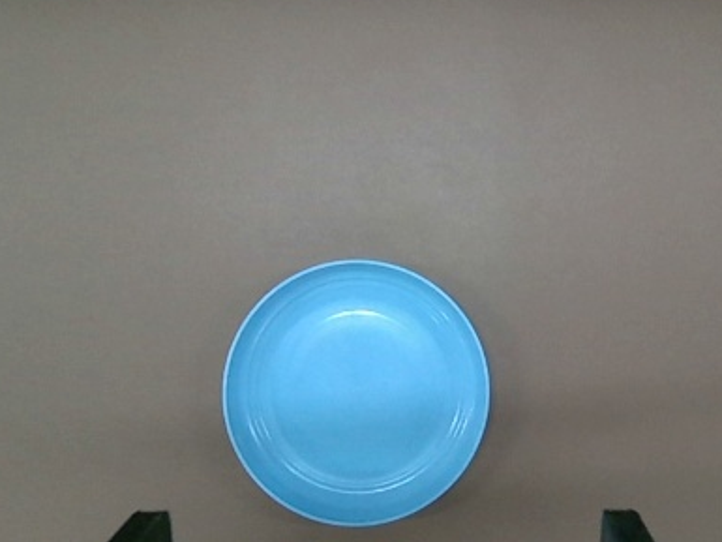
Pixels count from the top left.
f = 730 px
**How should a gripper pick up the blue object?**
Grip it gently by the raised rim and keep it level.

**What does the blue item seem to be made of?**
Smooth, glossy plastic or ceramic

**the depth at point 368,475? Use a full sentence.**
Measured from the camera, point 368,475 is 55.9 centimeters away.

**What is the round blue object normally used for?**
Serving or holding food

